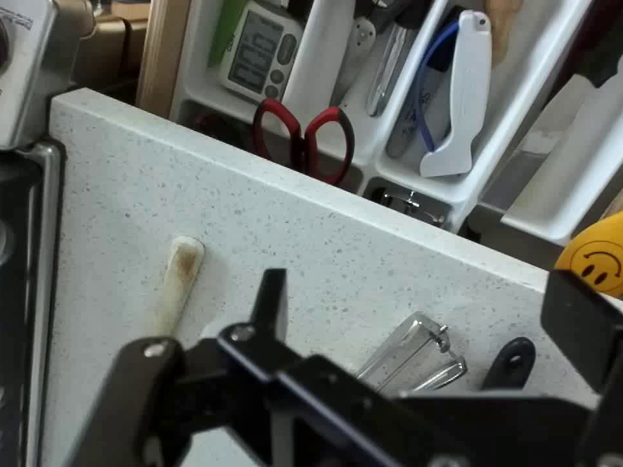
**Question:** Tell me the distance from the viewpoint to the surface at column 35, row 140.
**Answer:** The camera is 33.7 centimeters from the surface at column 35, row 140.

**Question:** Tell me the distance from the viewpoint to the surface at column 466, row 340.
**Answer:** The camera is 36.2 centimeters from the surface at column 466, row 340.

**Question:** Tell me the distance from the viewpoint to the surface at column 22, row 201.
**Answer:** The camera is 34.1 centimeters from the surface at column 22, row 201.

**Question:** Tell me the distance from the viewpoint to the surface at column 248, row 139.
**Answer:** The camera is 43.4 centimeters from the surface at column 248, row 139.

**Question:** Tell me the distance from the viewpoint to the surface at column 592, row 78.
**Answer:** The camera is 37.7 centimeters from the surface at column 592, row 78.

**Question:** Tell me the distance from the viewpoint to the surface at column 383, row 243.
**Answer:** The camera is 33.7 centimeters from the surface at column 383, row 243.

